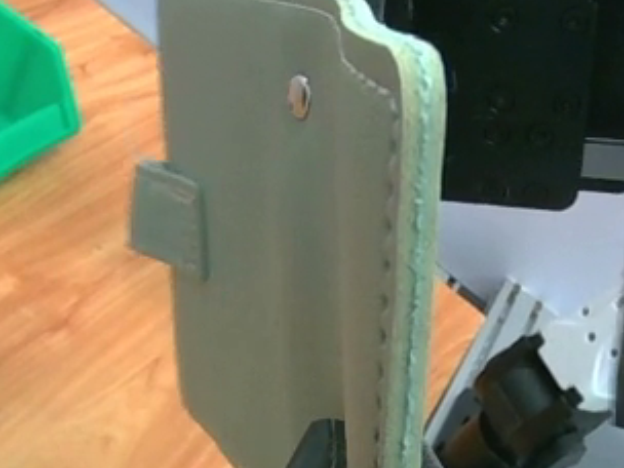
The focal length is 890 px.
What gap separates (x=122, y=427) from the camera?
22.30 inches

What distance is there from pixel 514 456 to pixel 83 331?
1.018ft

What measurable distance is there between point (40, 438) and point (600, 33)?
17.55 inches

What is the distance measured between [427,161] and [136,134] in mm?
731

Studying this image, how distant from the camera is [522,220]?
91.4 cm

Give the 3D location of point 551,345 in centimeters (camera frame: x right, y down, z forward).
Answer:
(16.2, 7.6, 58.6)

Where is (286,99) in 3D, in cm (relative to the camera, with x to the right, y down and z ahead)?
(-0.4, -2.0, 14.0)

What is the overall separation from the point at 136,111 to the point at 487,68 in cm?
66.1

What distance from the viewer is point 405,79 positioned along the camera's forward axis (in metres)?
0.09

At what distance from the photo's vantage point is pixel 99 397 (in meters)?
0.58

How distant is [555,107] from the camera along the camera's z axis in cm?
19.2

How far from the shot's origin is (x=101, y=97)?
80.8 centimetres

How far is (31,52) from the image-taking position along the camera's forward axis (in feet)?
2.27

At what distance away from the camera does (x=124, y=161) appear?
75.9 centimetres

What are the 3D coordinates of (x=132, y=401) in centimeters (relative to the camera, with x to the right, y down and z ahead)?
(-11.7, 11.1, 58.5)

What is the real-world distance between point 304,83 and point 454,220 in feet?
2.71

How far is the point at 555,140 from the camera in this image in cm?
19.7
